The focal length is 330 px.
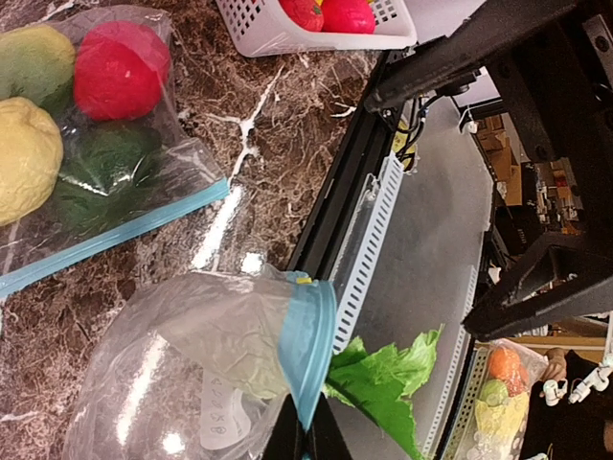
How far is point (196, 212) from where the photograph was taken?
273mm

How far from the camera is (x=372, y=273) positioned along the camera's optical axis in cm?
41.7

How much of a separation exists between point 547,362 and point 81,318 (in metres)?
0.930

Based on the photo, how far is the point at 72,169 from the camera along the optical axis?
159mm

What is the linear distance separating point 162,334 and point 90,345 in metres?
0.060

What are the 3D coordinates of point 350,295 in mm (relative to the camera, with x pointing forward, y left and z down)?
(387, -62, 77)

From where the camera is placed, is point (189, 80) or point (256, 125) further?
point (256, 125)

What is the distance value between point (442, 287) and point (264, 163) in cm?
40.8

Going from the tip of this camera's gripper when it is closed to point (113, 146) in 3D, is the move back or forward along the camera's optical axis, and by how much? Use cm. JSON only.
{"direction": "forward", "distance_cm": 7.8}

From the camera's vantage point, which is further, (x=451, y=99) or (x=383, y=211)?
(x=451, y=99)

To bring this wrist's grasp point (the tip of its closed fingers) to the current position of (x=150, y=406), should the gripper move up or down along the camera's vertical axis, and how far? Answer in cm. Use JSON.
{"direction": "down", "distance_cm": 8.1}

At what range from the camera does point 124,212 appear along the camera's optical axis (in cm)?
19.1

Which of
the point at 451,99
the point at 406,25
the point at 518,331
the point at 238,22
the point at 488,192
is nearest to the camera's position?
the point at 518,331

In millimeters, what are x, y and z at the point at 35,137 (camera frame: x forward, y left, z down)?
(135, 143, -51)

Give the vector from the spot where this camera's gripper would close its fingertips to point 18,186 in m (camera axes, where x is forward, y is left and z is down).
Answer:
(0.039, 0.154, -0.078)

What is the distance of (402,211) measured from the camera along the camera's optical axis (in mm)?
478

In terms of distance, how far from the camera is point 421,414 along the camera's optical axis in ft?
1.633

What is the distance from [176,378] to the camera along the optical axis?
0.733 feet

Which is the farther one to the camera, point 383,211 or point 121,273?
point 383,211

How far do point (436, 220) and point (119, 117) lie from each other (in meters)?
0.517

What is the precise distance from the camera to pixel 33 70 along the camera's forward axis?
0.134 m

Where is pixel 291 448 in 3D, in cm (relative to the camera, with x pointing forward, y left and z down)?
(6.3, 0.2, 4.9)

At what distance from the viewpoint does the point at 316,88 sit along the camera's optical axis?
38.0 cm

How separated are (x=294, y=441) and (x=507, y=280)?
0.100 meters

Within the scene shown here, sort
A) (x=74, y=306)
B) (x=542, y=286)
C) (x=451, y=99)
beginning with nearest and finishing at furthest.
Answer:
(x=542, y=286), (x=74, y=306), (x=451, y=99)

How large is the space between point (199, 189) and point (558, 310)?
0.772ft

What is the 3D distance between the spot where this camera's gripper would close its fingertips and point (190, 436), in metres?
0.190
